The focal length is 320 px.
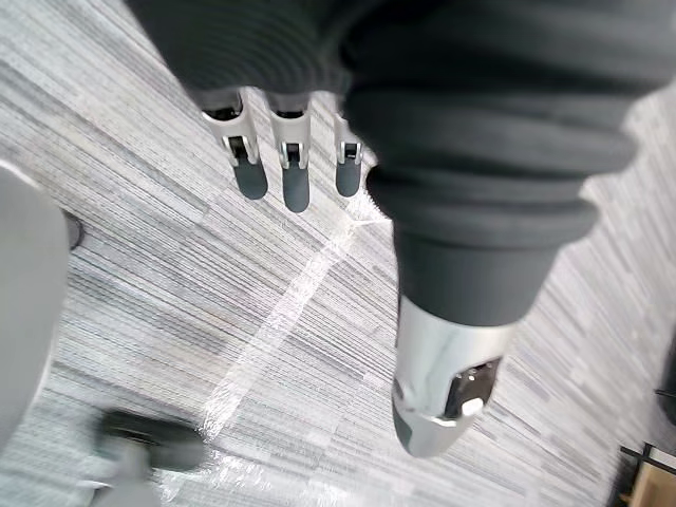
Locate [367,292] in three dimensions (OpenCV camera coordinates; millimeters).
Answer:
(47, 68, 673)

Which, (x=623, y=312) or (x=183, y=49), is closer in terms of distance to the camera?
(x=183, y=49)

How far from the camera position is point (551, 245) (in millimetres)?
68

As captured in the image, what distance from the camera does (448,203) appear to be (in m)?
0.061

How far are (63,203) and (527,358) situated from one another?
3.924 ft

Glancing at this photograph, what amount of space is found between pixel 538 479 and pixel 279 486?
1003 mm

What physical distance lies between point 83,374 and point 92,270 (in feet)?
0.491

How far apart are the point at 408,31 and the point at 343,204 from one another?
59.8 cm

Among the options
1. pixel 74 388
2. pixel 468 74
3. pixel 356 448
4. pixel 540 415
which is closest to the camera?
pixel 468 74

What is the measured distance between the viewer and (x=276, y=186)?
57.9 cm

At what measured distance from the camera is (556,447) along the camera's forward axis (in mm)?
1151

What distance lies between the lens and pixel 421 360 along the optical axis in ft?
0.286

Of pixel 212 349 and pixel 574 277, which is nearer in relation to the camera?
pixel 212 349

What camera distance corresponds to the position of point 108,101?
1.503 ft

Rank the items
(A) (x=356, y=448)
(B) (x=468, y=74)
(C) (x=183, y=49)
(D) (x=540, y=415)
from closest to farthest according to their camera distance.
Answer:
(B) (x=468, y=74), (C) (x=183, y=49), (A) (x=356, y=448), (D) (x=540, y=415)

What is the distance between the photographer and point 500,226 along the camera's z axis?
0.063 metres

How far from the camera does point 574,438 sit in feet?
3.994

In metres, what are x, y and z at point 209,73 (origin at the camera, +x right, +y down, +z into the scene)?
(-0.036, -0.050, 0.086)

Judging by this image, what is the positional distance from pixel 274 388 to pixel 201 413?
0.404ft

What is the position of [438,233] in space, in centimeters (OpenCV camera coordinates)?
(2.0, -0.5, 6.7)

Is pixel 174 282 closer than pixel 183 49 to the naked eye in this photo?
No

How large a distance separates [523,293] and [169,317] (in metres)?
0.542

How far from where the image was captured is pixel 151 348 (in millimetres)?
496
